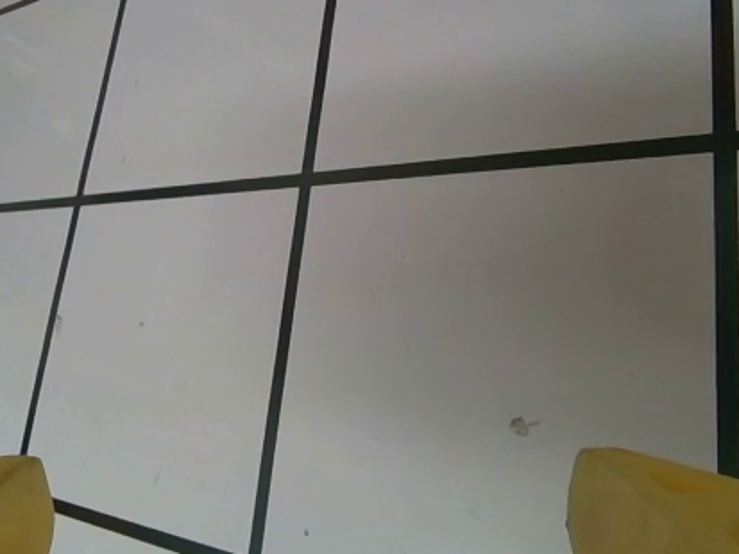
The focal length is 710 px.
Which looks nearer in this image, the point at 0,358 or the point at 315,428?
the point at 315,428

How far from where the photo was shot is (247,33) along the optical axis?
8.62 inches

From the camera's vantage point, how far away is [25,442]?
22.6cm

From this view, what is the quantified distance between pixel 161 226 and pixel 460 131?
0.329 ft

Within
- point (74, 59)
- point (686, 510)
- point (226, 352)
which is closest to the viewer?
point (686, 510)

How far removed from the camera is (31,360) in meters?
0.23

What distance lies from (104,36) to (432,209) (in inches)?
6.50

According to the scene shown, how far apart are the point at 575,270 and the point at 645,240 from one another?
15 mm

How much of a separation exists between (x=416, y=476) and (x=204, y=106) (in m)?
0.13

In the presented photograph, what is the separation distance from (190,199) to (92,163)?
56 mm

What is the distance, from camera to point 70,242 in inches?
9.42

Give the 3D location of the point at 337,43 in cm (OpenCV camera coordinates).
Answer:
(-0.9, -6.7, 20.0)

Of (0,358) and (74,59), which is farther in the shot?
(74,59)

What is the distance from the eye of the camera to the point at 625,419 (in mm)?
142

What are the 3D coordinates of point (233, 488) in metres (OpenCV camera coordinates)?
(-0.035, 0.054, 0.182)

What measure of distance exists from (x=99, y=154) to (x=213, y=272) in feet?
0.26

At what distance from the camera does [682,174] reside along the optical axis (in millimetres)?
147

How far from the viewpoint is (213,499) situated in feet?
0.60

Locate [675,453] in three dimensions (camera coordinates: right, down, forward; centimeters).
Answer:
(5.5, 3.2, 13.7)

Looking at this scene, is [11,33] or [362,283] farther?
[11,33]

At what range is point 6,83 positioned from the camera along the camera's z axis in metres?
0.29

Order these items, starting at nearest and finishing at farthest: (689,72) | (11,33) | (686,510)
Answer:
(686,510) → (689,72) → (11,33)

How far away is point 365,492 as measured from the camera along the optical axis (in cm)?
16.4
